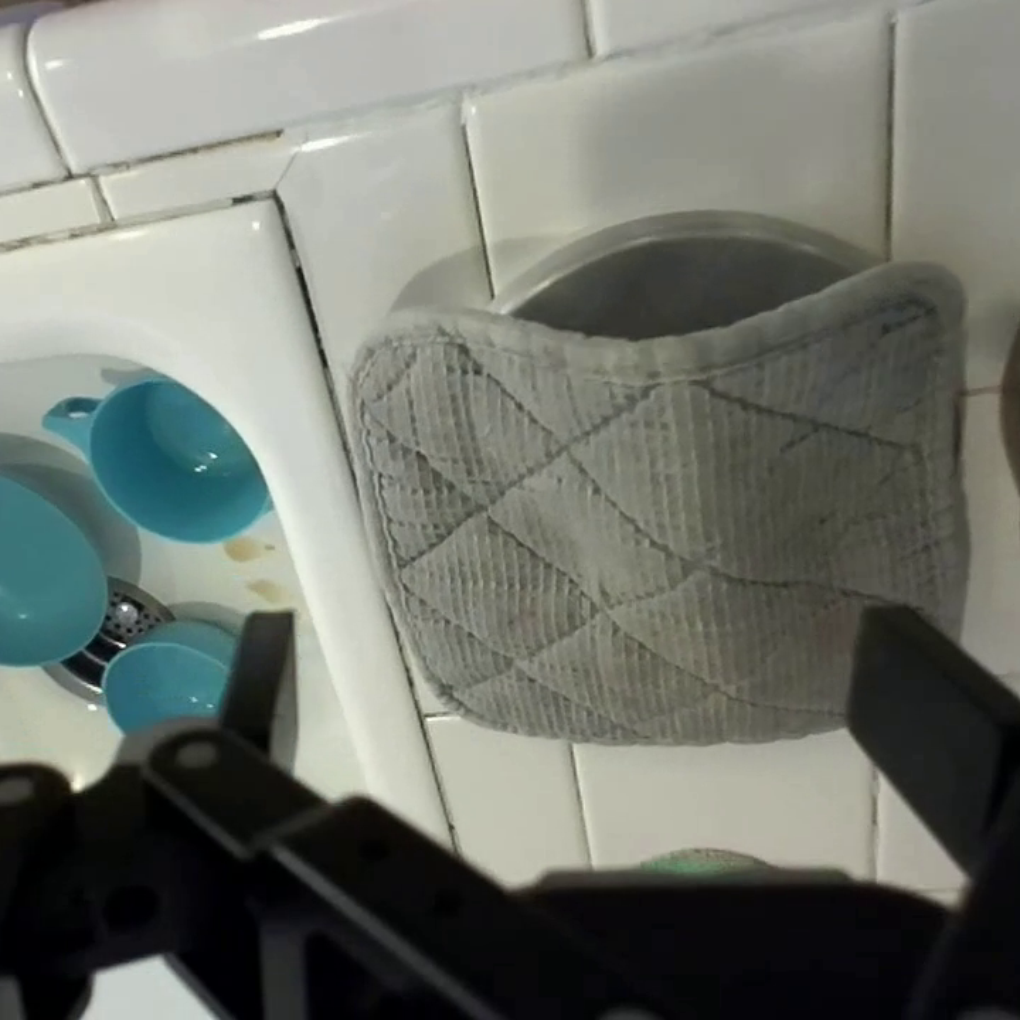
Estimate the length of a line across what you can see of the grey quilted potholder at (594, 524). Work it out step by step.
Real span: about 16.9 cm
Opposite edges: (375, 546), (961, 489)
Apparent span = sqrt((961 - 375)^2 + (546 - 489)^2) = 589 px
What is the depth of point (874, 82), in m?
0.266
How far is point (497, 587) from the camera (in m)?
0.317
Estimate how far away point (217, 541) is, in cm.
55.0
